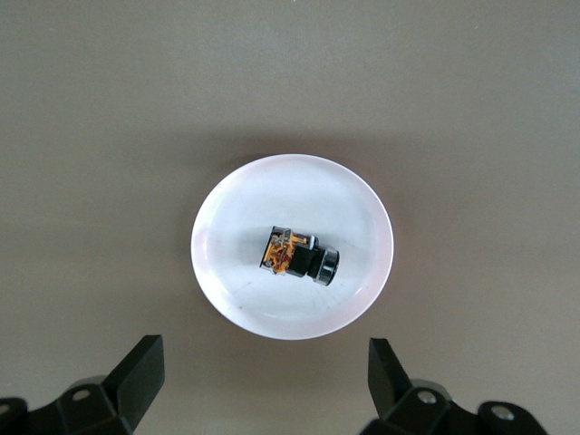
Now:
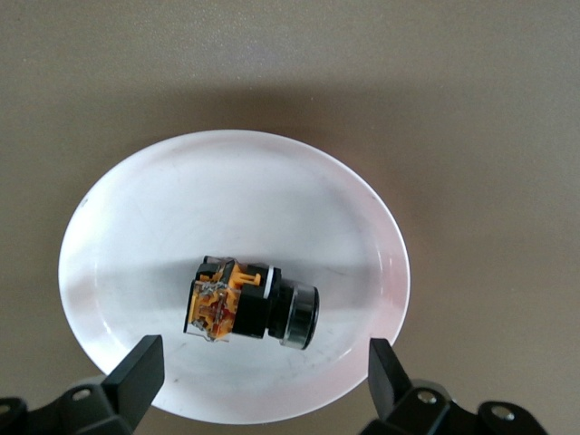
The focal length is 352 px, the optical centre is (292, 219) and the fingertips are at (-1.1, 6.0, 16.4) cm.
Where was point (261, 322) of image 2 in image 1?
[305, 266]
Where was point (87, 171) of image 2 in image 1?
[209, 174]
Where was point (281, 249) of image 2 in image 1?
[319, 226]
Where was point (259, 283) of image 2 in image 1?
[306, 242]
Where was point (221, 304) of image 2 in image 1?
[284, 251]
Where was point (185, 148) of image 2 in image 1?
[273, 162]
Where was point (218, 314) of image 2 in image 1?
[281, 257]
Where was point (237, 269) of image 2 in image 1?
[292, 235]
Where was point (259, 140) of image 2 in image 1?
[315, 161]
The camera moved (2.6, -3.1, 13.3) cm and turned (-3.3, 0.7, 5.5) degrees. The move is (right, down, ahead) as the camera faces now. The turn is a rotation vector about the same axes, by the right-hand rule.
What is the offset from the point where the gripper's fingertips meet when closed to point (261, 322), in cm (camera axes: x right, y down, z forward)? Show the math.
In image 1: (305, 266)
Lens distortion: small
Without the rotation = (305, 266) rotated by (3.3, -0.7, -5.5) degrees = (304, 244)
Shift in y = 244 - 322 = -78 px
Pixels from centre = 244 - 219 = 25 px
Depth = (focal length × move down - pixels from centre × move ahead) / shift = (352 × (-3.1) - 25 × 13.3) / (-78) = (-1091.2 - 332.5) / (-78) = -1423.7 / (-78) = 18.3 cm
Right of the camera = (x - centre x) × depth / focal length = (261 - 292) × 18.3 / 352 = -1.6 cm
Down from the camera = (y - centre y) × depth / focal length = (322 - 219) × 18.3 / 352 = 5.4 cm
From the fingertips = (right, down, depth) - fingertips = (-1.6, 5.4, 18.3) - (-1.1, 6.0, 16.4) = (-0.5, -0.6, 1.9) cm
Between the fingers? no
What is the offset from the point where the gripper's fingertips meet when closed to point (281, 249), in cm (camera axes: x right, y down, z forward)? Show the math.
In image 1: (319, 226)
Lens distortion: small
Without the rotation = (319, 226) rotated by (3.3, -0.7, -5.5) degrees = (314, 203)
Shift in y = 203 - 249 = -46 px
Pixels from centre = 203 - 219 = -16 px
Depth = (focal length × move down - pixels from centre × move ahead) / shift = (352 × (-3.1) - (-16) × 13.3) / (-46) = (-1091.2 - (-212.8)) / (-46) = -878.4 / (-46) = 19.1 cm
Right of the camera = (x - centre x) × depth / focal length = (281 - 292) × 19.1 / 352 = -0.6 cm
Down from the camera = (y - centre y) × depth / focal length = (249 - 219) × 19.1 / 352 = 1.6 cm
From the fingertips = (right, down, depth) - fingertips = (-0.6, 1.6, 19.1) - (-1.1, 6.0, 16.4) = (0.5, -4.4, 2.7) cm
Between the fingers? no
